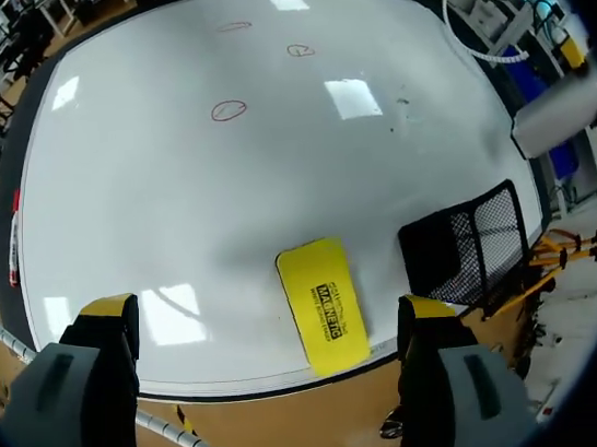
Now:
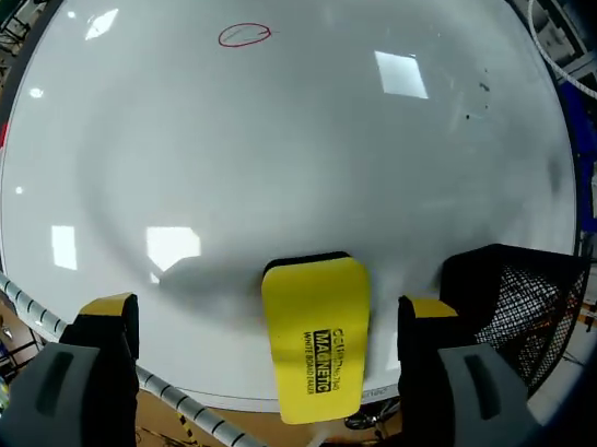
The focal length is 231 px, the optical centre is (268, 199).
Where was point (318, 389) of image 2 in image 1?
[333, 335]
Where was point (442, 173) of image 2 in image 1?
[378, 174]
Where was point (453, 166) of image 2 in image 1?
[386, 167]
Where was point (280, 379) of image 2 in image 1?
[304, 333]
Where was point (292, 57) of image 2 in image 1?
[263, 122]
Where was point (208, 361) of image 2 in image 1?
[247, 345]
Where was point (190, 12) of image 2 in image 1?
[183, 93]
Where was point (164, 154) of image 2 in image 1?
[191, 200]
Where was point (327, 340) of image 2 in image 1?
[326, 292]
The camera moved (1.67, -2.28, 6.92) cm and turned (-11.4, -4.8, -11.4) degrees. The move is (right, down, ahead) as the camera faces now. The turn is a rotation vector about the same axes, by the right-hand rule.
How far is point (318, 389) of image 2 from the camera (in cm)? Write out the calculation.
Match in image 1: (333, 335)
Lens distortion: too large to triangulate
Estimated depth ≈ 9.2 cm
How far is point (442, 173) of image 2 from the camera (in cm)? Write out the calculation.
Match in image 1: (378, 174)
Lens distortion: too large to triangulate
Estimated depth ≈ 11.8 cm
